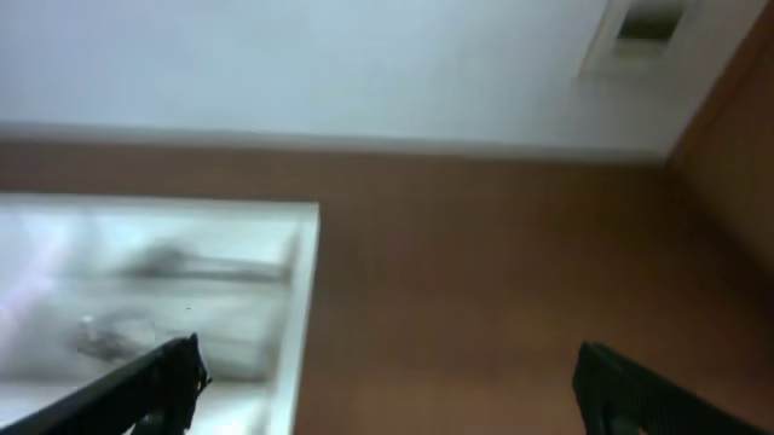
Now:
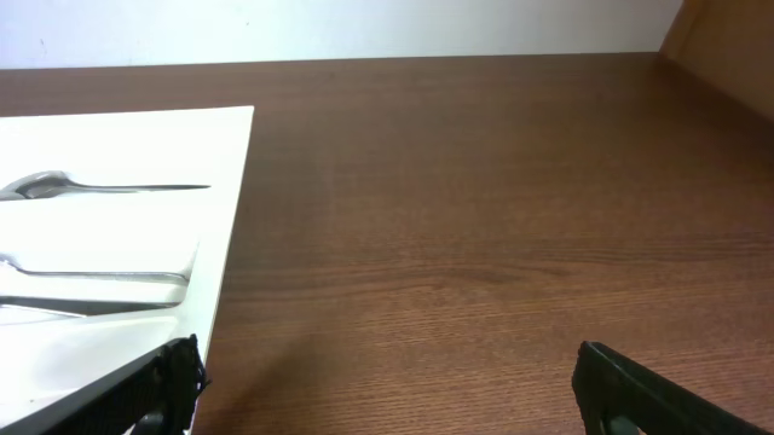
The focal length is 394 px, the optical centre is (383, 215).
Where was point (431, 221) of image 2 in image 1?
[446, 313]
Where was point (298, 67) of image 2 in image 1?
[351, 141]
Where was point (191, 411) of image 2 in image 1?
on the gripper
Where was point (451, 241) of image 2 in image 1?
[459, 332]
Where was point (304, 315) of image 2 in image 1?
[346, 384]
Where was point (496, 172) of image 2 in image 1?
[503, 270]
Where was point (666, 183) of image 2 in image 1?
[643, 296]
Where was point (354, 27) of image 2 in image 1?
[402, 112]
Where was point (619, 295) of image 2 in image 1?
hidden
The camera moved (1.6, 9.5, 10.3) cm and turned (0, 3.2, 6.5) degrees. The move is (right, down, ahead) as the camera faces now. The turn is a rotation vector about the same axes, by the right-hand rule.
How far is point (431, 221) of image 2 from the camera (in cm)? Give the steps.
Same point in image 1: (446, 313)
Lens distortion: small
With the camera's turn undone = (446, 313) rotated by (0, -3.2, -6.5) degrees = (434, 306)
Parallax in y = 306 - 221 = 85 px
Pixels from centre = 306 - 215 = 91 px
Depth = (focal length × move down - pixels from centre × move ahead) / parallax = (394 × 9.5 - 91 × 10.3) / 85 = (3743 - 937.3) / 85 = 2805.7 / 85 = 33.0 cm
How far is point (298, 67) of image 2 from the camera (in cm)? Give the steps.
Same point in image 1: (351, 141)
Lens distortion: small
With the camera's turn undone = (351, 141) rotated by (0, -3.2, -6.5) degrees = (321, 146)
Parallax in y = 146 - 67 = 79 px
Pixels from centre = 146 - 215 = -69 px
Depth = (focal length × move down - pixels from centre × move ahead) / parallax = (394 × 9.5 - (-69) × 10.3) / 79 = (3743 - (-710.7)) / 79 = 4453.7 / 79 = 56.4 cm
